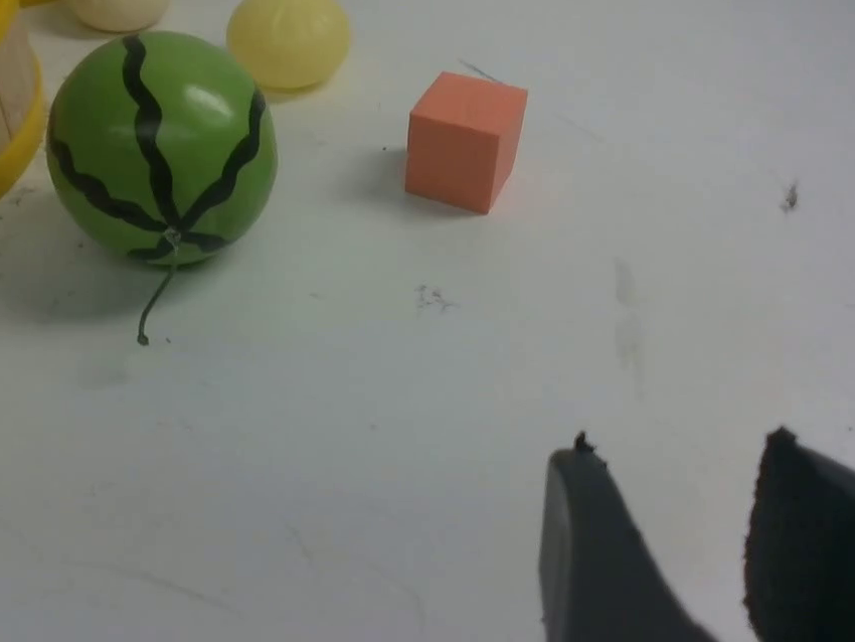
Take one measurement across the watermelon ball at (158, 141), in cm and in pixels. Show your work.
True span ≈ 7.5 cm
Edges: (103, 44), (220, 251)
Span in pixels = √((220 − 103)² + (251 − 44)²) = 238 px
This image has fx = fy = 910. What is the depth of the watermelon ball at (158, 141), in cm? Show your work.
Depth = focal length × true span ÷ span in pixels = 910 × 7.5 ÷ 238 = 28.7 cm
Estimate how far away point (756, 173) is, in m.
0.361
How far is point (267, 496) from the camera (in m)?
0.257
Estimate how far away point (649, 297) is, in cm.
31.4
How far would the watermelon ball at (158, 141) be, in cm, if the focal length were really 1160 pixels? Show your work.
Depth = focal length × true span ÷ span in pixels = 1160 × 7.5 ÷ 238 = 36.6 cm
